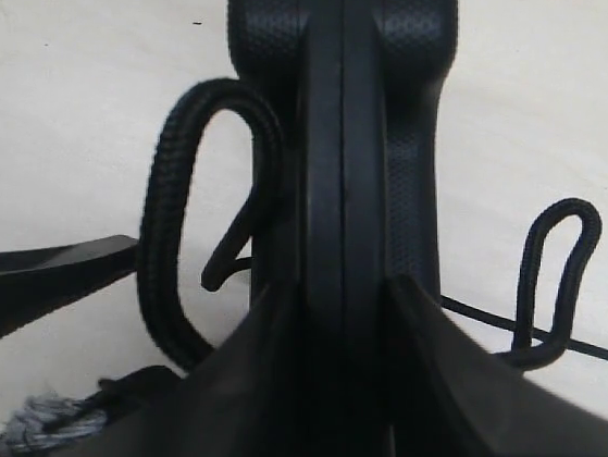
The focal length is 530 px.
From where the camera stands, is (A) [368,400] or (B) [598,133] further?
(B) [598,133]

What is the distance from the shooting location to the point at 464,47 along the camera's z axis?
33.3 centimetres

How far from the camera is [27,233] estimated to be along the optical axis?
325mm

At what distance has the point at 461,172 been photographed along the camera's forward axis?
12.93 inches

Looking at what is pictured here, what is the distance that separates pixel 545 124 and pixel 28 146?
317 mm

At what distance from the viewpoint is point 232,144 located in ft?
1.07

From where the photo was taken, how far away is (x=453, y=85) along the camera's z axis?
1.086 ft

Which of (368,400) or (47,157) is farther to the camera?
(47,157)

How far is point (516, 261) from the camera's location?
326mm

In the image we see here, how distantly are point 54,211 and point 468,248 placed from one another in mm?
249

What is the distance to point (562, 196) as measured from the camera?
329 millimetres

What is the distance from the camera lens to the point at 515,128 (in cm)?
33.1

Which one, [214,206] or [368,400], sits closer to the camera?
[368,400]

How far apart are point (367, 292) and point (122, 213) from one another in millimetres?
246

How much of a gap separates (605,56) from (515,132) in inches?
3.07

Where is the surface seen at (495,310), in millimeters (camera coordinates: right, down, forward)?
(115, 49, 325)

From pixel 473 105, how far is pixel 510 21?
6.1cm

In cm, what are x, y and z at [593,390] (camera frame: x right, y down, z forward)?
(17.2, 9.5, 32.3)

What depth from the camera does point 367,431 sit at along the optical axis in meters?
0.11

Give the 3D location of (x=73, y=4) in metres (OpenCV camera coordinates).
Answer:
(-0.143, -0.139, 0.332)

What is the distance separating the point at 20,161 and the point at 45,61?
6.3cm
